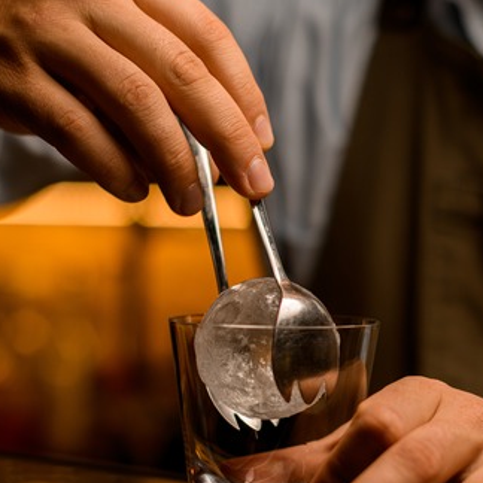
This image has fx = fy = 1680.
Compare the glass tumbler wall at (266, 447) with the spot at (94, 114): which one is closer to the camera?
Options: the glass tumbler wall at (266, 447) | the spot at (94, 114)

the glass tumbler wall at (266, 447)

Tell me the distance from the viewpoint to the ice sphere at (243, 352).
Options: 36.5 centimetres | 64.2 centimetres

64.2 centimetres

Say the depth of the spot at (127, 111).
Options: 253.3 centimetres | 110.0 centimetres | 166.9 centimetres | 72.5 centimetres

72.5 centimetres

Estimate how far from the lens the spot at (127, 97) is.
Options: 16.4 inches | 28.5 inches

28.5 inches

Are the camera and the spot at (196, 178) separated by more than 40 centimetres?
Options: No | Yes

Yes

